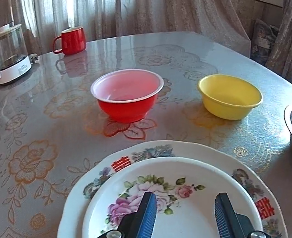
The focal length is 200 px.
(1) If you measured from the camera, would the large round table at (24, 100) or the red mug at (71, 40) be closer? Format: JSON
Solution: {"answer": "large round table"}
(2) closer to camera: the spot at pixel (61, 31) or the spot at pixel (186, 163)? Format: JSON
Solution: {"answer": "spot at pixel (186, 163)"}
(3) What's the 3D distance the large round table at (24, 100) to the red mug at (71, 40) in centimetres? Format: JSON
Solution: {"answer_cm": 29.2}
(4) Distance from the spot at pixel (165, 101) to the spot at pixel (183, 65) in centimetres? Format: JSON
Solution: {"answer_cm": 18.8}
